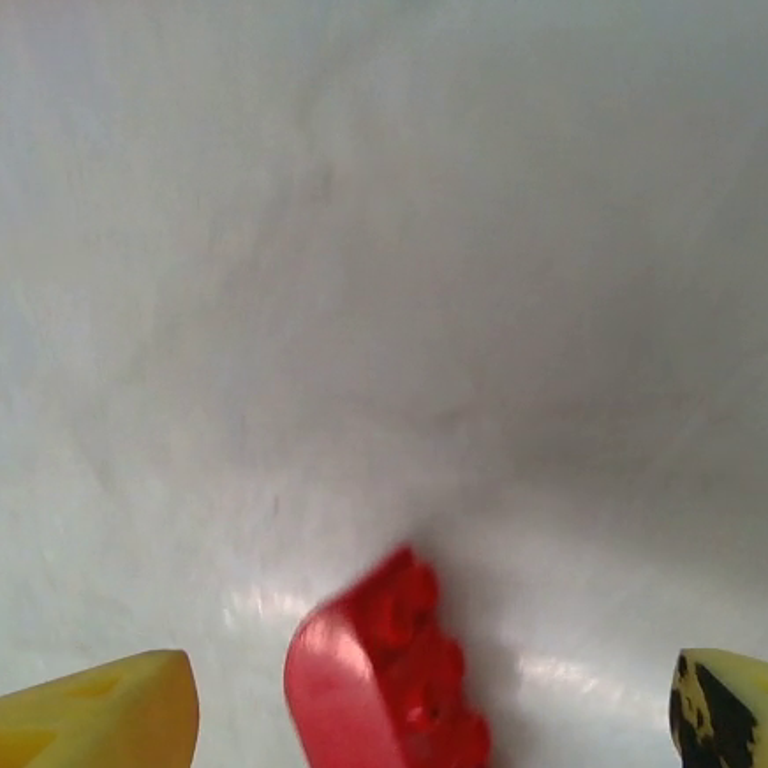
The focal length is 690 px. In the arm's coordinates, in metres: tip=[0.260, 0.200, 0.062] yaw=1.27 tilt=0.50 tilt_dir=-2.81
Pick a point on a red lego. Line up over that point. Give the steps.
Red lego: at (397, 744)
Spot straight below the gripper: (505, 584)
Error right in the image ≈ -0.013 m
Error up in the image ≈ -0.021 m
Image right, in the arm's axes = (cos(yaw), sin(yaw)) = (cos(1.27), sin(1.27)) = (0.296, 0.955)
Image up, in the arm's axes = (-sin(yaw), cos(yaw)) = (-0.955, 0.296)
Move = error right × image right + error up × image up = -0.013 × (0.296, 0.955) + (-0.021) × (-0.955, 0.296) = (0.016, -0.019) m
New position = tip + move = (0.260, 0.200) + (0.016, -0.019) = (0.276, 0.181) m
Distance to move = √(0.016² + (-0.019)²) = 0.025 m
Lined up before moving (within 0.02 m)? 0.025 ≥ 0.02, so no
